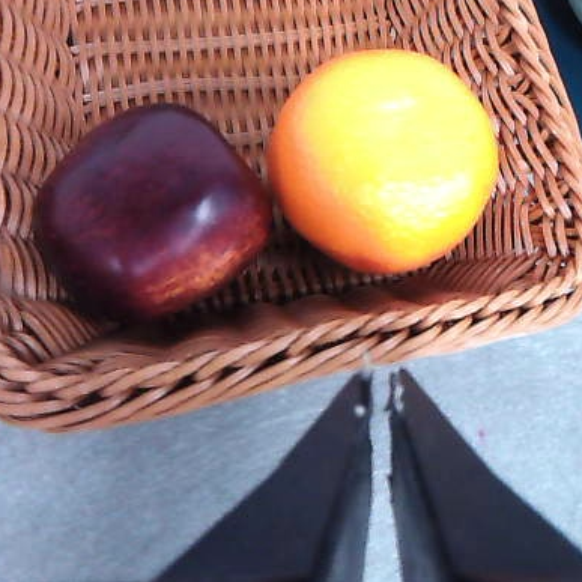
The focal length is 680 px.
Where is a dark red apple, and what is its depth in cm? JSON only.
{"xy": [152, 212], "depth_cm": 18.8}
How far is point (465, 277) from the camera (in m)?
0.243
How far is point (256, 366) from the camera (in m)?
0.186
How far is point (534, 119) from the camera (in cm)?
24.1
